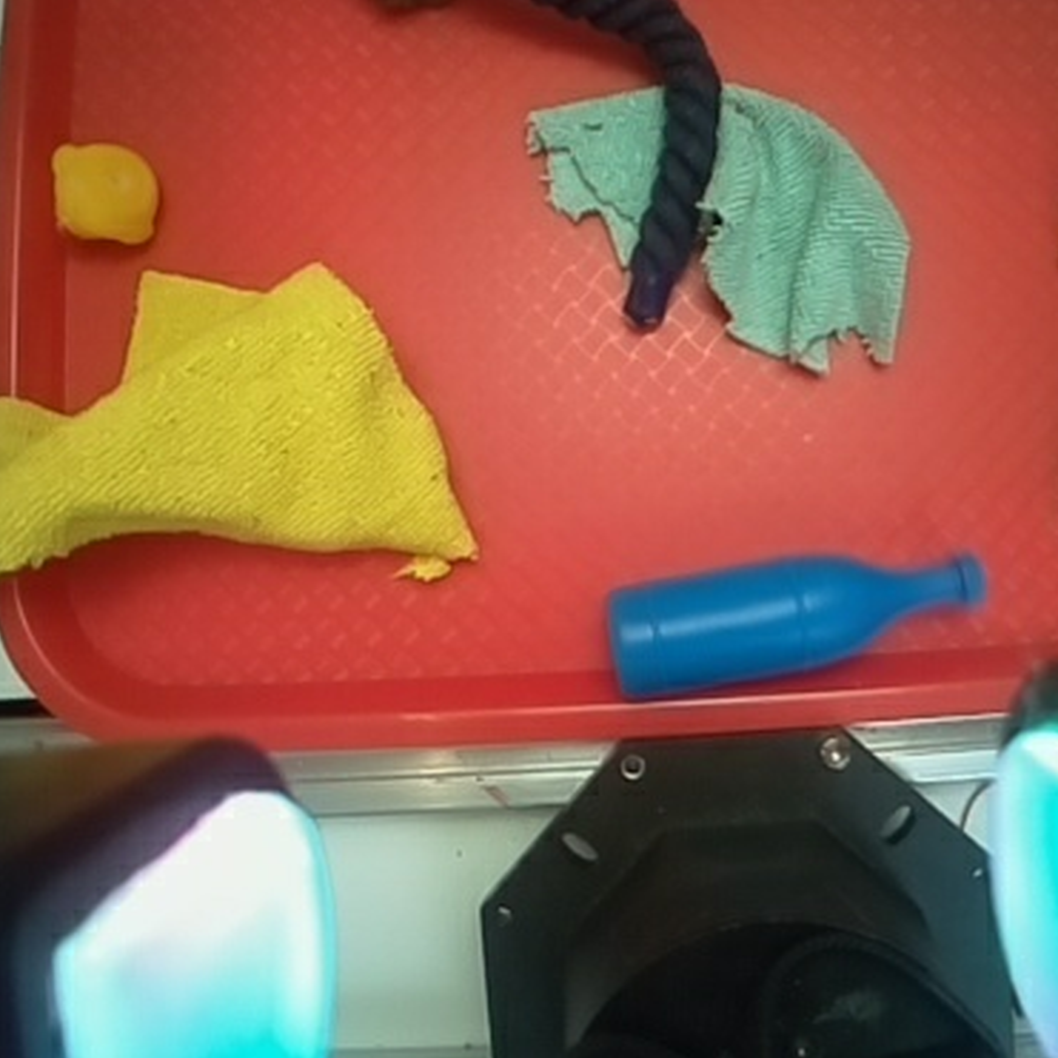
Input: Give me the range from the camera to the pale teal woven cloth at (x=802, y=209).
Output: approx. 31.8 centimetres
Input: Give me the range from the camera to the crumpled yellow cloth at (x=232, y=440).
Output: approx. 28.7 centimetres
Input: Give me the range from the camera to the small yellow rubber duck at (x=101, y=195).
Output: approx. 30.3 centimetres
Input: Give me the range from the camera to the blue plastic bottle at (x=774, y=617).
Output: approx. 28.5 centimetres
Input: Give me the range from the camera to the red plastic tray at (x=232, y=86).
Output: approx. 32.4 centimetres
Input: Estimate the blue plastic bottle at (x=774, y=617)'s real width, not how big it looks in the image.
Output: approx. 3.4 centimetres
